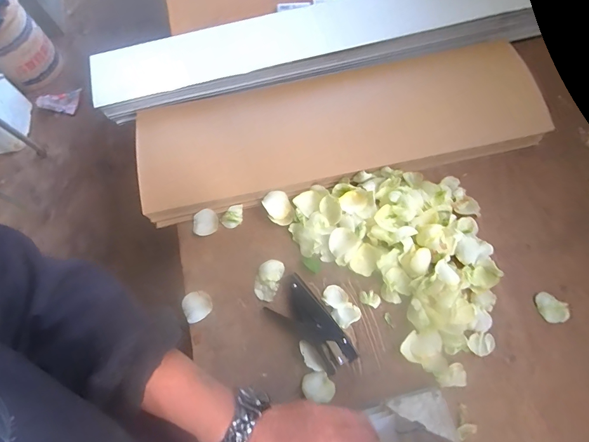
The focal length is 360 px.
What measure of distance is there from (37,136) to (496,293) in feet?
5.799

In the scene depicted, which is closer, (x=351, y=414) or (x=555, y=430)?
(x=351, y=414)

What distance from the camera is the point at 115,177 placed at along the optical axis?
1.491 meters

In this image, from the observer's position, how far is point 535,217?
597mm

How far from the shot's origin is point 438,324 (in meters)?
0.529

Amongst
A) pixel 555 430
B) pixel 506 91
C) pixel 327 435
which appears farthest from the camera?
pixel 506 91

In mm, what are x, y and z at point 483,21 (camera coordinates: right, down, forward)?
(363, -381, 680)

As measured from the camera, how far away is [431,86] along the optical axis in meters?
0.619

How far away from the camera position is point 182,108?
649mm

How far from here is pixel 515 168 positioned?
0.628 m

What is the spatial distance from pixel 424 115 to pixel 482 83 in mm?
119

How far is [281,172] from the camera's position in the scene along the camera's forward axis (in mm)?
598

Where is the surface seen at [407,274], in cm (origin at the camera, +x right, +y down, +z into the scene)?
(17.8, 8.3, 55.9)

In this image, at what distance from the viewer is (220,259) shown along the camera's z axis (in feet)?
1.962

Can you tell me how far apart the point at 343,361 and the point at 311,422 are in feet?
0.591

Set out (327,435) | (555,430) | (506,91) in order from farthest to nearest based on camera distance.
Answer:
(506,91) → (555,430) → (327,435)

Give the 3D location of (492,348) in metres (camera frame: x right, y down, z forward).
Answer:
(0.292, 0.188, 0.523)

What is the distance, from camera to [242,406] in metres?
0.336

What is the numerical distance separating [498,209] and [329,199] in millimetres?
293

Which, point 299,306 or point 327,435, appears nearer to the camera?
point 327,435

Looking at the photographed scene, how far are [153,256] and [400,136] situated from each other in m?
1.184

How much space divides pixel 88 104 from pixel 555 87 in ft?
5.438
